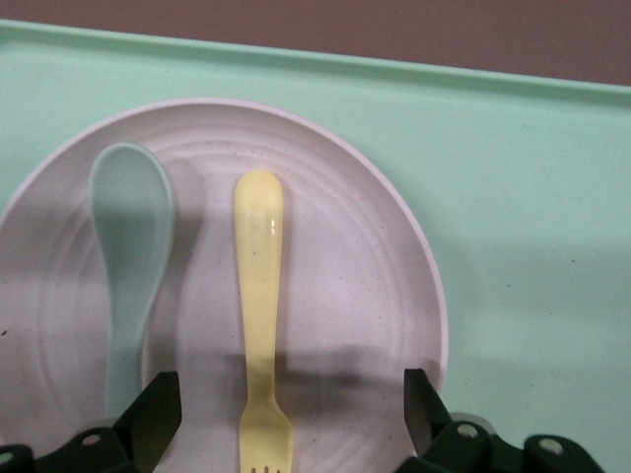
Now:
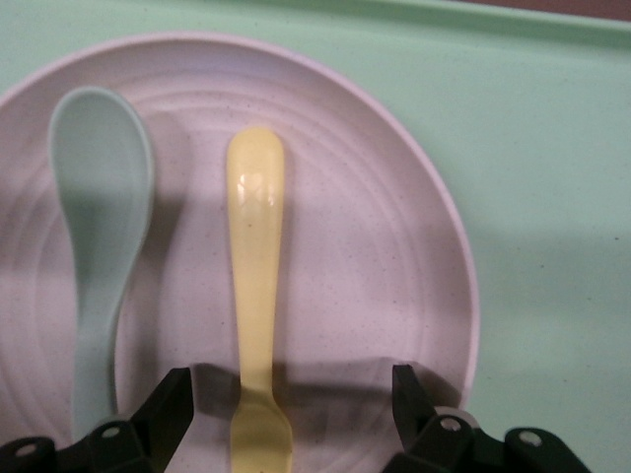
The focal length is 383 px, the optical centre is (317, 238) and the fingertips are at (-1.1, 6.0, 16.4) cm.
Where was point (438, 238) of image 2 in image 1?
[413, 263]
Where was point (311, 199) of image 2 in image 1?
[306, 229]
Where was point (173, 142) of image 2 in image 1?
[189, 183]
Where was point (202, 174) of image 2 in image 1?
[214, 209]
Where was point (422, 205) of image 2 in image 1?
[399, 234]
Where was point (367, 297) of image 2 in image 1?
[356, 313]
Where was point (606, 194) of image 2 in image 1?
[562, 222]
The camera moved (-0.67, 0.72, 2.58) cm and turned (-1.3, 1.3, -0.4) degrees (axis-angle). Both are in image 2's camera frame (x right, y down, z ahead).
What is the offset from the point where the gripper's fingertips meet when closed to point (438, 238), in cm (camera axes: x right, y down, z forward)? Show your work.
In image 1: (413, 263)
Lens distortion: small
Without the rotation = (413, 263) rotated by (1.3, -1.3, 0.4) degrees = (404, 255)
Disparity in x = 404 - 438 = -34 px
Pixels from centre = 404 - 317 = 87 px
Depth = (focal length * move right - pixels from centre * move ahead) / disparity = (383 * (-0.67) - 87 * 2.58) / (-34) = (-256.61 - 224.46) / (-34) = -481.07 / (-34) = 14.1 cm
Right of the camera = (x - centre x) * depth / focal length = (438 - 317) * 14.1 / 383 = 4.5 cm
Down from the camera = (y - centre y) * depth / focal length = (238 - 238) * 14.1 / 383 = 0.0 cm
Offset = (right, down, depth) - fingertips = (4.5, 0.0, 14.1) - (-1.1, 6.0, 16.4) = (5.6, -6.0, -2.3) cm
Would the fingertips close on that exact spot? no
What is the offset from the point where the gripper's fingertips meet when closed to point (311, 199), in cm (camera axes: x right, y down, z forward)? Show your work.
In image 1: (306, 229)
Lens distortion: small
Without the rotation = (306, 229) rotated by (1.3, -1.3, 0.4) degrees = (297, 220)
Disparity in y = 220 - 199 = 21 px
Pixels from centre = 220 - 238 = -18 px
Depth = (focal length * move down - pixels from centre * move ahead) / disparity = (383 * 0.72 - (-18) * 2.58) / 21 = (275.76 - (-46.44)) / 21 = 322.2 / 21 = 15.3 cm
Right of the camera = (x - centre x) * depth / focal length = (311 - 317) * 15.3 / 383 = -0.2 cm
Down from the camera = (y - centre y) * depth / focal length = (199 - 238) * 15.3 / 383 = -1.6 cm
Offset = (right, down, depth) - fingertips = (-0.2, -1.6, 15.3) - (-1.1, 6.0, 16.4) = (0.9, -7.6, -1.1) cm
Would the fingertips close on that exact spot? no
